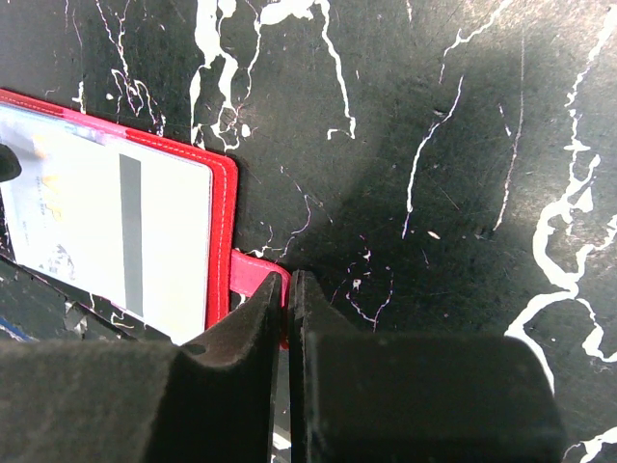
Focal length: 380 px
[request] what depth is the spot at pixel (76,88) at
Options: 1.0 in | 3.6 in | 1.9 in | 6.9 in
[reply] 6.9 in
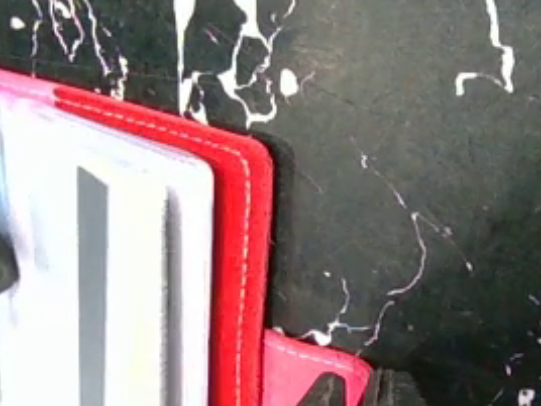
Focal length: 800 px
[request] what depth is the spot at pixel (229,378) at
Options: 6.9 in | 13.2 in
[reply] 6.9 in
